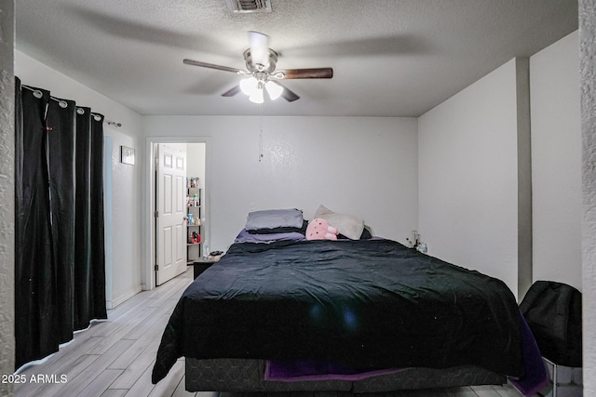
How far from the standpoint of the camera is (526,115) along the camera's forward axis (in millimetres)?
2324

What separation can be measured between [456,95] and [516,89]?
2.91ft

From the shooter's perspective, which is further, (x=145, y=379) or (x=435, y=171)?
(x=435, y=171)

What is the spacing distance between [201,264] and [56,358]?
52.5 inches

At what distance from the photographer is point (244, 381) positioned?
1593 mm

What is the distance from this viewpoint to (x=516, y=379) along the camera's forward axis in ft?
5.32

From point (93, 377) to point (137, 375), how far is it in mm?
283

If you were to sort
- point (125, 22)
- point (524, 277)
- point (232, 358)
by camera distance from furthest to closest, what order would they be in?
point (524, 277) > point (125, 22) > point (232, 358)

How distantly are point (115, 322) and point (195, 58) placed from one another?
2.58 m

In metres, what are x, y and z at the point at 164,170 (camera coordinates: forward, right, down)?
(4.11, -1.88, -0.39)

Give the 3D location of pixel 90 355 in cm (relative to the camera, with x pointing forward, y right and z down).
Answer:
(224, -159, 121)

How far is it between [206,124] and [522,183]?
3535 millimetres

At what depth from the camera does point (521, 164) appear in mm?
2318

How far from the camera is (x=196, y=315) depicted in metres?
1.57

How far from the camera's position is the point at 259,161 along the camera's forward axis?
3.94 metres

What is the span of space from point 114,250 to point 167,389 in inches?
78.7

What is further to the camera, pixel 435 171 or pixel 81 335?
pixel 435 171

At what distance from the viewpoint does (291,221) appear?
3.54 meters

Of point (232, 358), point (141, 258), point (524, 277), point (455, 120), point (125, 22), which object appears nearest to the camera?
point (232, 358)

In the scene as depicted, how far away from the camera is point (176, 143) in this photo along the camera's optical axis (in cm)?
424

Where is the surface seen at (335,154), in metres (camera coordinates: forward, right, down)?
(4.00, 0.52, -0.60)

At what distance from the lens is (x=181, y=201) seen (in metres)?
4.65
